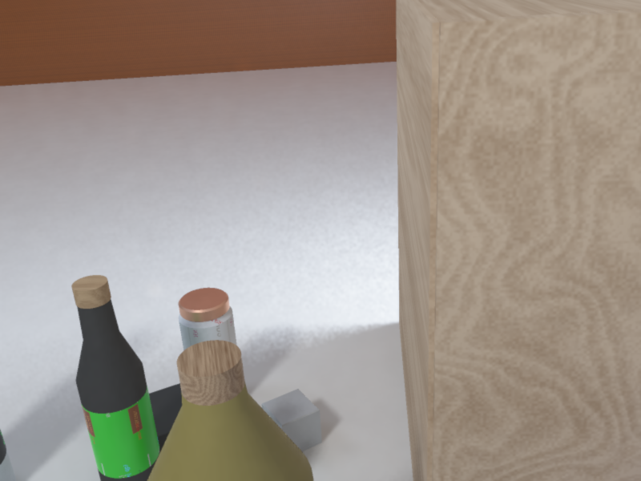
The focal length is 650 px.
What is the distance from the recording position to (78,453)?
0.708 m

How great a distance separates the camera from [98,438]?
0.599m

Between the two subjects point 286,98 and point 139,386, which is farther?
point 286,98

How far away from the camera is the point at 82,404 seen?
593 mm

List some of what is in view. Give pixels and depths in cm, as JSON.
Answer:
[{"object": "bottle", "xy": [113, 389], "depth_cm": 57.7}, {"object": "cube", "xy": [296, 418], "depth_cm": 67.2}]

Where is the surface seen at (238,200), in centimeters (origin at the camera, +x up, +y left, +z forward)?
(8.7, 17.8, 141.5)

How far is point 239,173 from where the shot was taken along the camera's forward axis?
1.587 m

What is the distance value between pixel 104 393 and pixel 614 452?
16.13 inches

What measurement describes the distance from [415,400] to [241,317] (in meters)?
0.433

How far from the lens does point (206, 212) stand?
1.355 m

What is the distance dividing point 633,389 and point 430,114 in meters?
0.216

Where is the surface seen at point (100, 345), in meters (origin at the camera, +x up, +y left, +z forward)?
(-0.091, 0.192, 0.573)

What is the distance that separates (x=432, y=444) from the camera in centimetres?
44.2

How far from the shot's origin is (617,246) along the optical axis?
369 mm

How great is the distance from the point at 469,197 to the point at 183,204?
1.112m

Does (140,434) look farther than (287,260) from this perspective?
No

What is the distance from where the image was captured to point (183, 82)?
2816 mm

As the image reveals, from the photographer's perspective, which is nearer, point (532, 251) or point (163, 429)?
point (532, 251)
